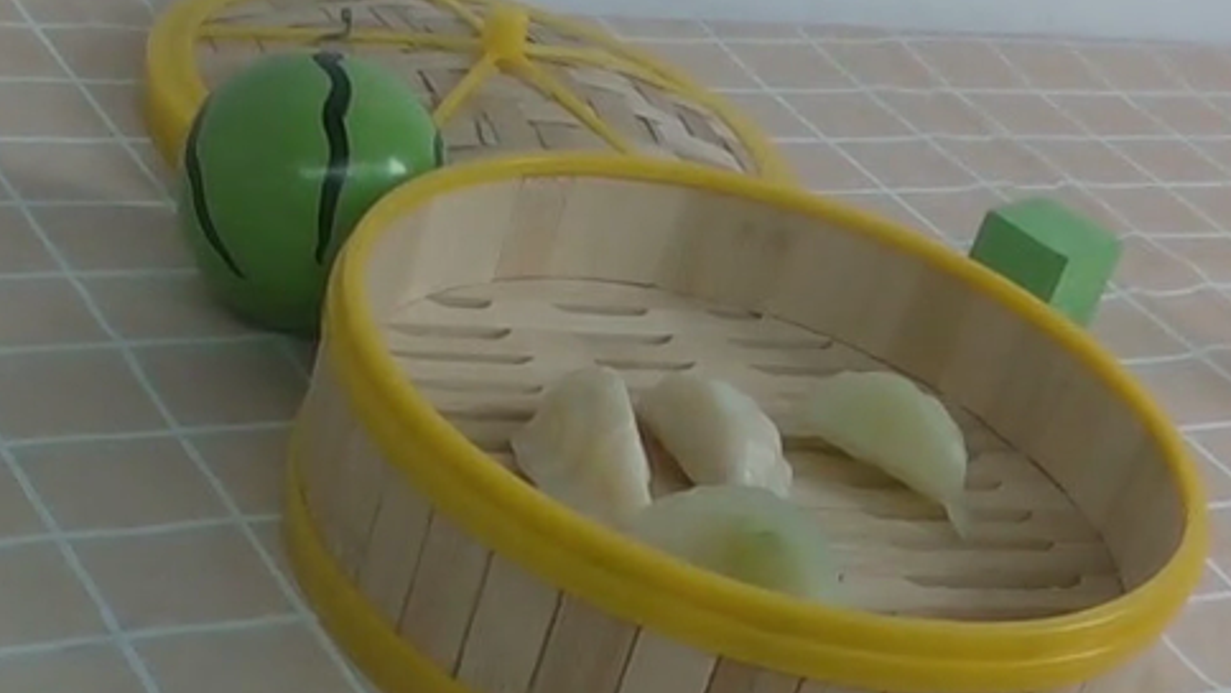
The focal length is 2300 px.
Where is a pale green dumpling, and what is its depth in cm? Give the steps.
Pixel: (725, 526)
Edge pixels: (651, 502), (835, 563)
Span in pixels = sqrt((835 - 651)**2 + (563 - 502)**2) = 194 px
Physical span ~ 4.8 cm
Depth = focal length * physical span / span in pixels = 2300 * 4.8 / 194 = 56.9 cm
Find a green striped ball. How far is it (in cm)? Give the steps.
Pixel: (317, 131)
Edge pixels: (210, 285), (369, 68)
Span in pixels = sqrt((369 - 210)**2 + (285 - 68)**2) = 269 px
Physical span ~ 7.5 cm
Depth = focal length * physical span / span in pixels = 2300 * 7.5 / 269 = 64.1 cm
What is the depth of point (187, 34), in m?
0.778
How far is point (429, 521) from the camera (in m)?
0.516
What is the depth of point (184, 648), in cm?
54.1
